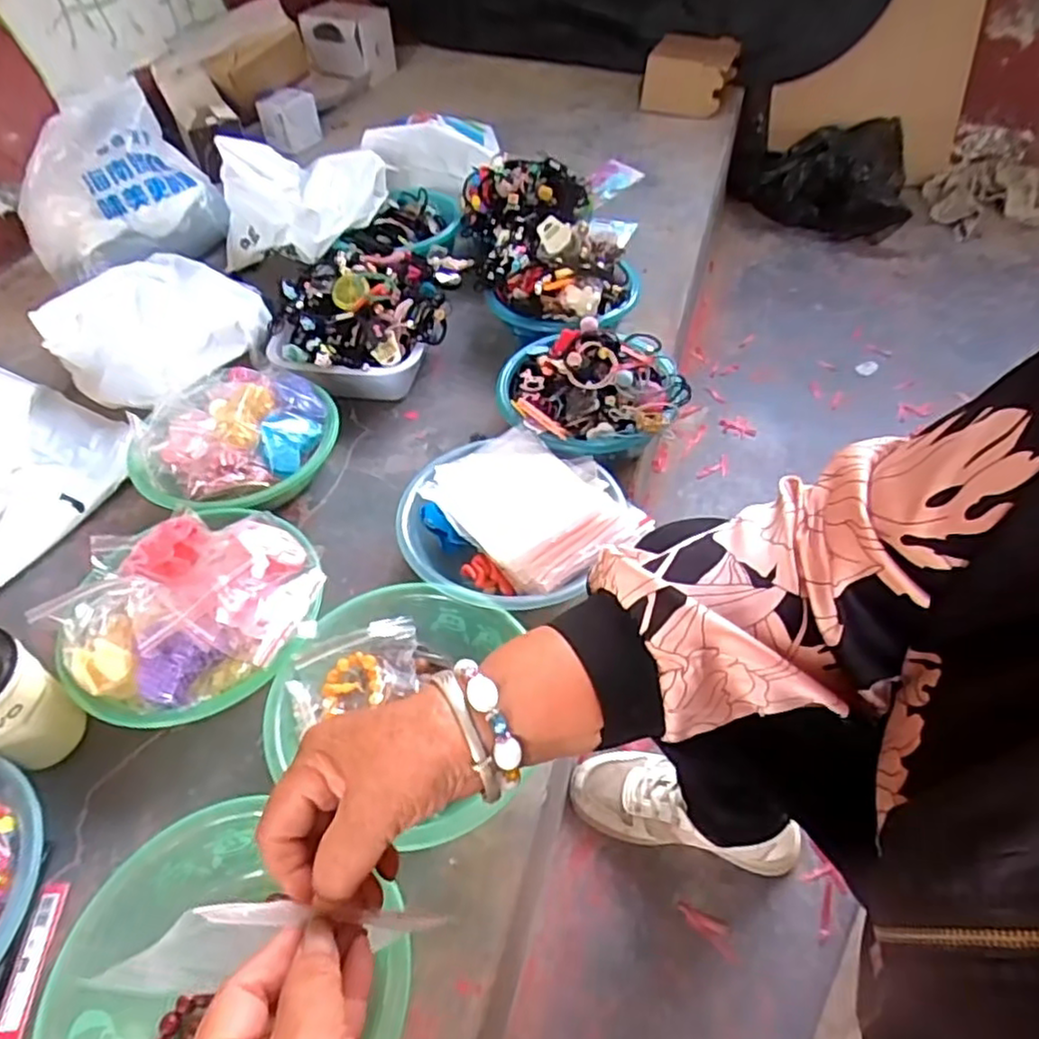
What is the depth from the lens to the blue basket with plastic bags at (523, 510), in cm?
72.6
